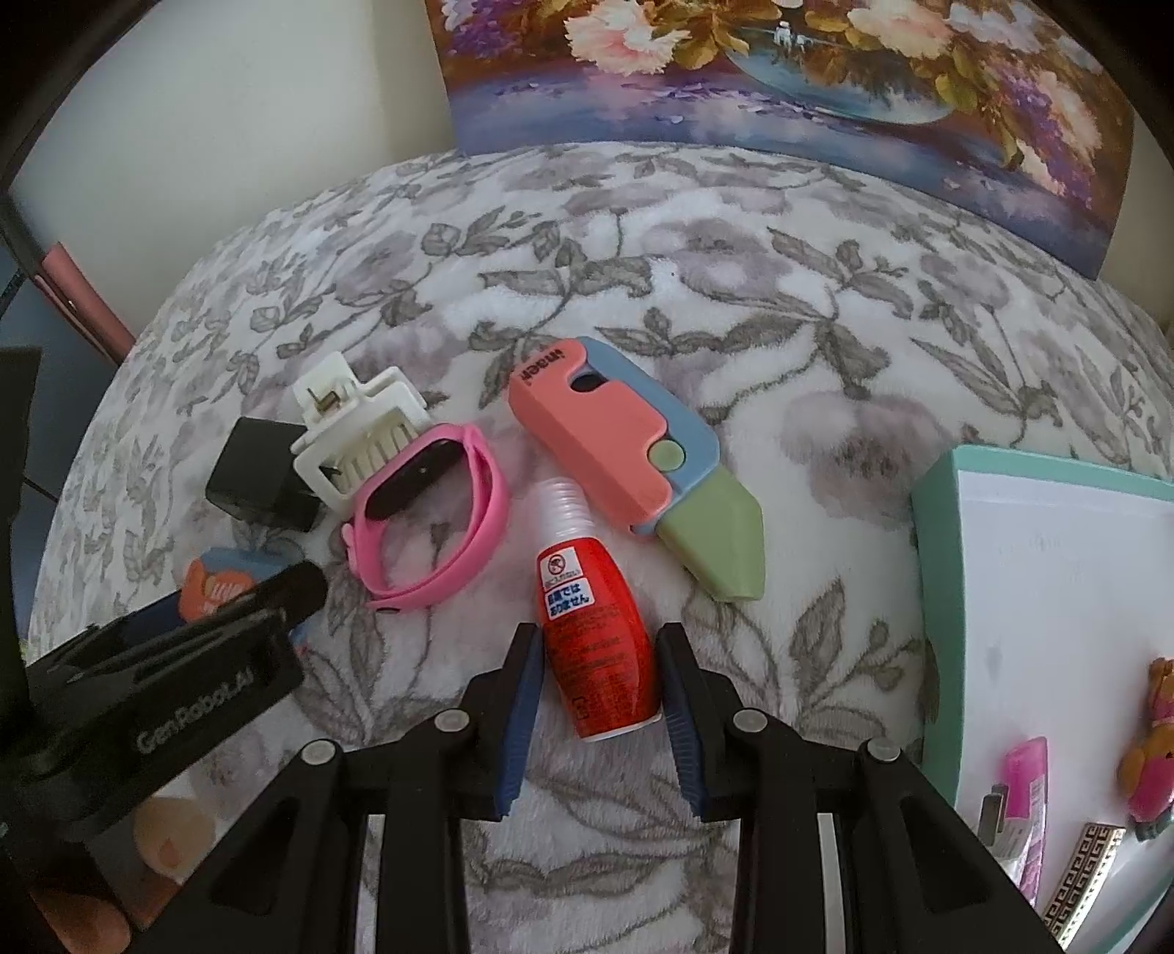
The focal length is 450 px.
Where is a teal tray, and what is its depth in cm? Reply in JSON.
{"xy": [954, 485], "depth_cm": 9.7}
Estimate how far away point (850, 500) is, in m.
0.132
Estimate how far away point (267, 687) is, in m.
0.084
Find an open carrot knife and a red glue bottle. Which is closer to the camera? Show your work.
Open carrot knife: at (646, 470), depth ~ 12.6 cm
Red glue bottle: at (596, 646), depth ~ 10.6 cm
Comparison: 10.6 < 12.6
Closer: red glue bottle
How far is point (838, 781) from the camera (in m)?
0.061
